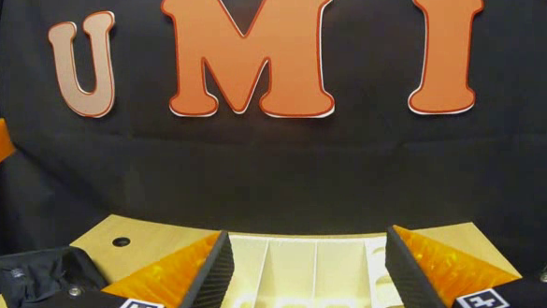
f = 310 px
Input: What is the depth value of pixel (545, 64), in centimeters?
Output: It's about 42.3 centimeters away.
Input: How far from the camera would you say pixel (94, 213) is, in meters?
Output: It's about 0.876 meters away.
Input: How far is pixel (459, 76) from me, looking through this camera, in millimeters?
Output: Estimated at 477 millimeters.
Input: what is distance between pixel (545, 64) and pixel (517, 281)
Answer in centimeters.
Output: I get 66.0 centimeters.
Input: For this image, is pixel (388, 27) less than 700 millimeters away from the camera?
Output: yep
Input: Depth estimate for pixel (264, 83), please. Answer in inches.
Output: 22.3 inches or so.
